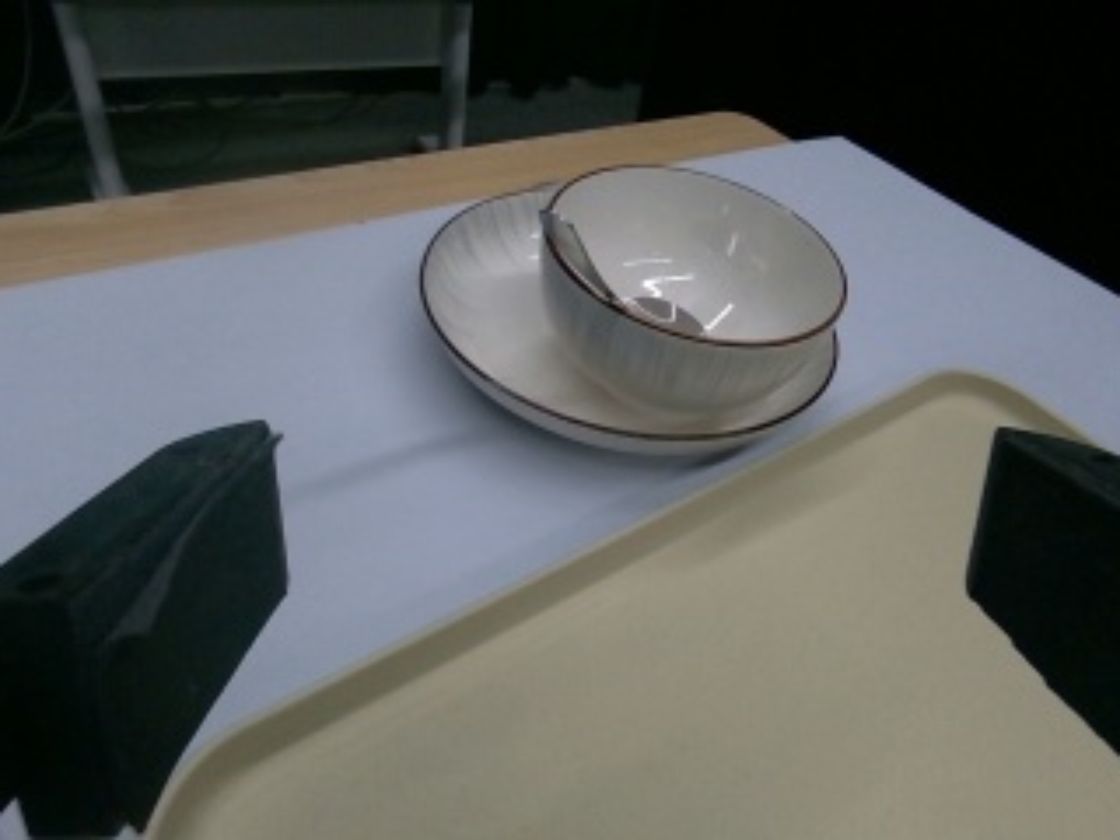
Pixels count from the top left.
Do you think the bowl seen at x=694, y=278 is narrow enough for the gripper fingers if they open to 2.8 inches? Nope
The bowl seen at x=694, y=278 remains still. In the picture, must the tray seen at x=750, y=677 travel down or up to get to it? Up
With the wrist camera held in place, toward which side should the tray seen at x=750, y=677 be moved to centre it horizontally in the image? Left
